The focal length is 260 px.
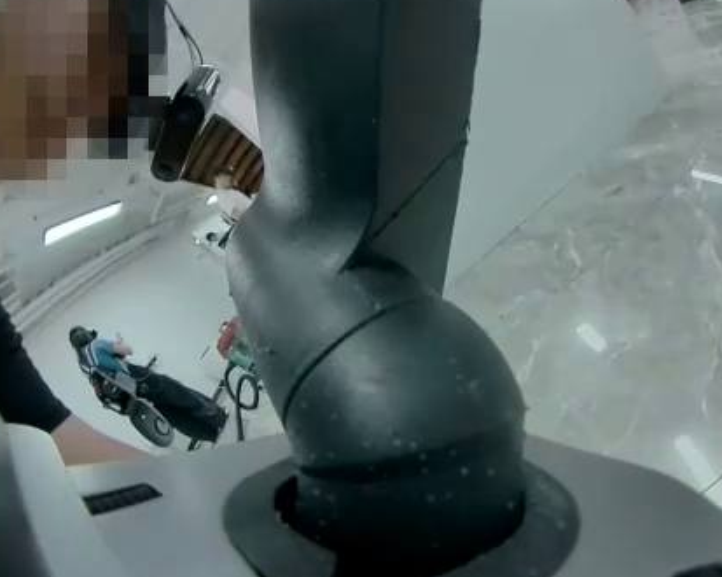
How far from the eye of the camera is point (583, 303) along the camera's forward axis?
37.1 centimetres

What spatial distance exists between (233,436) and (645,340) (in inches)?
92.90

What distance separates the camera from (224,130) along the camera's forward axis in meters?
3.780

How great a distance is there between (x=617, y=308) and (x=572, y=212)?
1.047ft

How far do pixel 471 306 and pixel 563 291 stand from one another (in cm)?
23.9

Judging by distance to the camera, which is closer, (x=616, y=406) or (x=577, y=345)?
(x=616, y=406)

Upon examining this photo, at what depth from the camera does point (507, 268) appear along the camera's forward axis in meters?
0.598

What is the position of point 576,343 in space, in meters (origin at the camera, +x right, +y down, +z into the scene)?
(0.352, 0.095, 0.345)

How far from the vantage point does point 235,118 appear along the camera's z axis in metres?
3.351

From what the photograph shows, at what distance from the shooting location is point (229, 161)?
430.0cm

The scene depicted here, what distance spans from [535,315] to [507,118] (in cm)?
48.7

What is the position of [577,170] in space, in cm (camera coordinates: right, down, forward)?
(59.3, -33.5, 54.6)

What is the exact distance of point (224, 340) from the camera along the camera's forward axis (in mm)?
1740

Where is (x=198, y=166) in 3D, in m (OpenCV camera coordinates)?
(-2.797, -1.999, 3.998)

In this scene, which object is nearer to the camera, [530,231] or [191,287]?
[530,231]

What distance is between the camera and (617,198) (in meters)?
0.408

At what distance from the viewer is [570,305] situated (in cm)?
39.3

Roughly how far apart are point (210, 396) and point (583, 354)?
14.534 feet

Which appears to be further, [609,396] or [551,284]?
[551,284]

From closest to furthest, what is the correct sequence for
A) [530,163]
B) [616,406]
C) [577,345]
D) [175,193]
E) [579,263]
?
[616,406], [577,345], [579,263], [530,163], [175,193]

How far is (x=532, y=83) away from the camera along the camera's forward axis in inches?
18.20

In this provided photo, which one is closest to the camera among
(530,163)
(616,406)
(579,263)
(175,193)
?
(616,406)

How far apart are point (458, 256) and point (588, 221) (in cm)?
34.9
